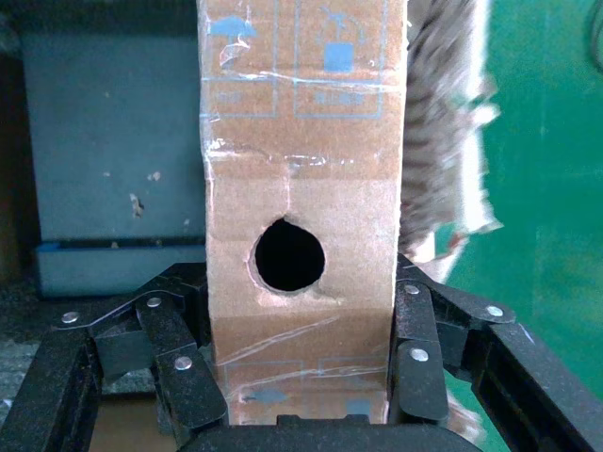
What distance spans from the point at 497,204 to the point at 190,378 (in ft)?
1.101

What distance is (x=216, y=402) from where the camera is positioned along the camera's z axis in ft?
0.255

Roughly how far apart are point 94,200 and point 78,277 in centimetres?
6.0

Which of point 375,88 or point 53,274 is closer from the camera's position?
point 375,88

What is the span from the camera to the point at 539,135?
0.348m

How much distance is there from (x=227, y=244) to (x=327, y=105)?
4.2 cm

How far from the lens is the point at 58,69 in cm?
27.0

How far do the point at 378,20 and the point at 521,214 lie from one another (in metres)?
0.317

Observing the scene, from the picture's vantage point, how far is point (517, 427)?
0.305 feet

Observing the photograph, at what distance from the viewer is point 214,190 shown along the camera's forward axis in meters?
0.101

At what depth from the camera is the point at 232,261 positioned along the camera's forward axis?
4.12 inches

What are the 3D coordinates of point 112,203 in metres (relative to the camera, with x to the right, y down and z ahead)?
(-0.139, -0.016, 0.293)

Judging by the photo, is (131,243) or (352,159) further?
(131,243)

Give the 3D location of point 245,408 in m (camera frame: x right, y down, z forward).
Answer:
(-0.016, 0.052, 0.114)

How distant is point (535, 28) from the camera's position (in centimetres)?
32.5

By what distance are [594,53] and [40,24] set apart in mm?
410

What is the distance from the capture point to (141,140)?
287 mm

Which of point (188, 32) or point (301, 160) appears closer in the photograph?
point (301, 160)

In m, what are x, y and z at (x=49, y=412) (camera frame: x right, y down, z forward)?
(-0.047, 0.035, 0.073)

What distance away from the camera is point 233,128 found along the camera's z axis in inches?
3.87

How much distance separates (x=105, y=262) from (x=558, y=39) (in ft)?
1.266
